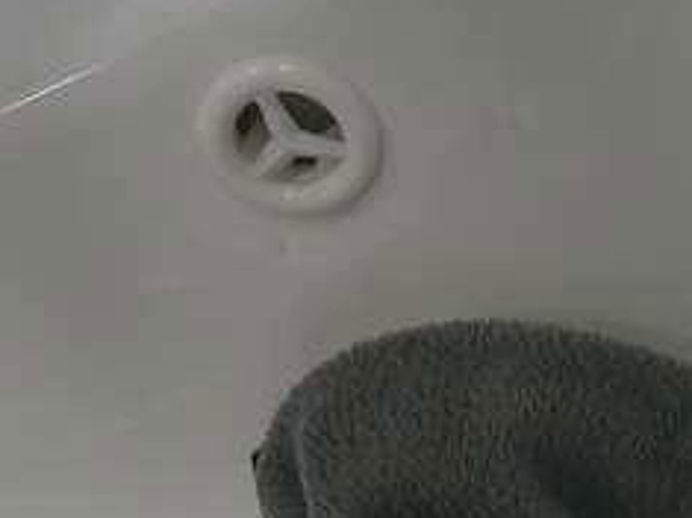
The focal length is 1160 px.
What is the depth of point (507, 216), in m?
0.185
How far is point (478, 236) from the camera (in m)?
0.189
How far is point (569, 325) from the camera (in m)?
0.198
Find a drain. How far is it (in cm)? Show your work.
Location: (287, 130)
Edges: (207, 96), (372, 179)
Span in the image = √((372 − 207)² + (179 − 96)²) = 185 px
Real span ≈ 2.9 cm
Distance = focal length × real span ÷ span in the image = 1160 × 2.9 ÷ 185 = 18.2 cm
